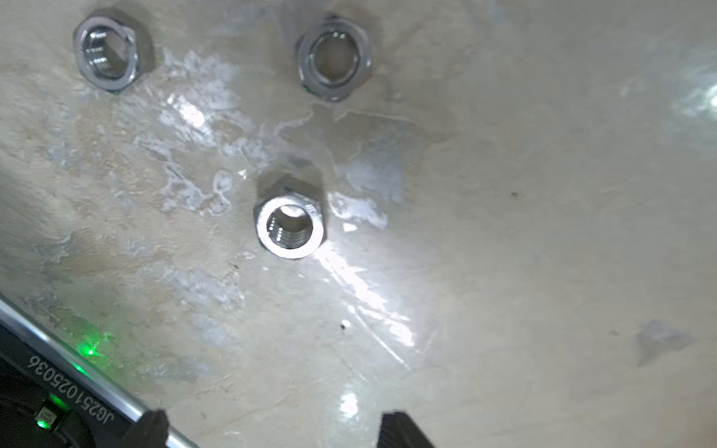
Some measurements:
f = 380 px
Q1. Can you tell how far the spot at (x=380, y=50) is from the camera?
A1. 10.3 cm

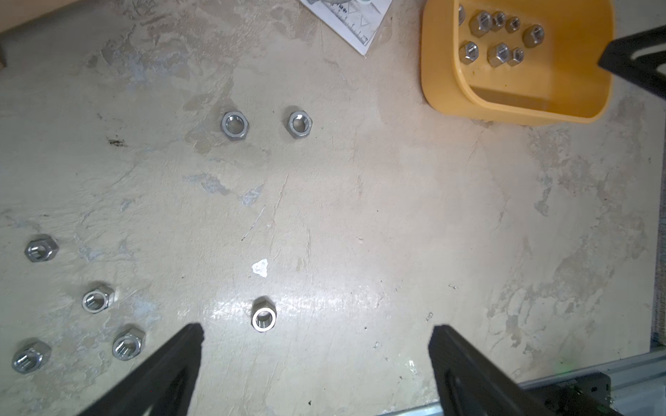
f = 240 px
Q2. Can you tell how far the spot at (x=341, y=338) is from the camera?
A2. 27.6 cm

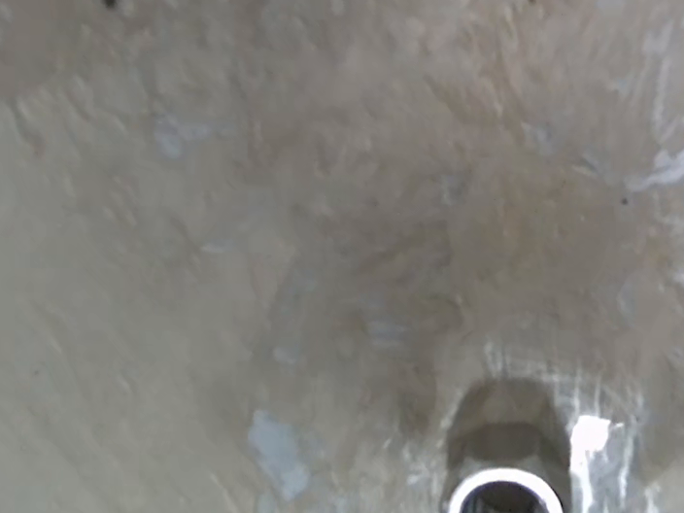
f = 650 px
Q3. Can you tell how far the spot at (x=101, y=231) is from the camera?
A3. 11.6 cm

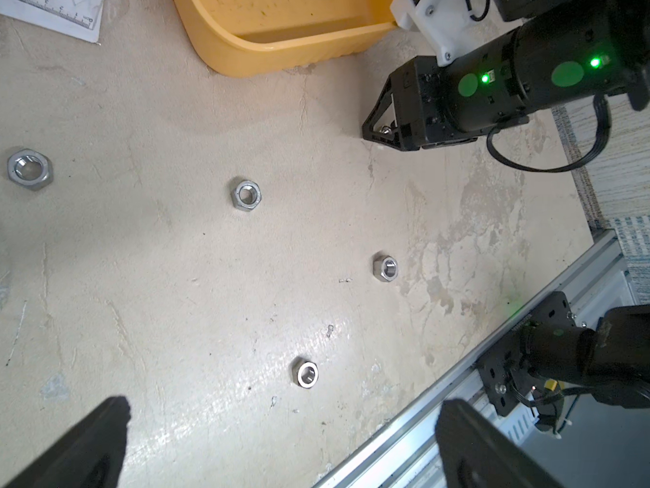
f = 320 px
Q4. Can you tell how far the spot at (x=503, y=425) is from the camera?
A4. 43.2 cm

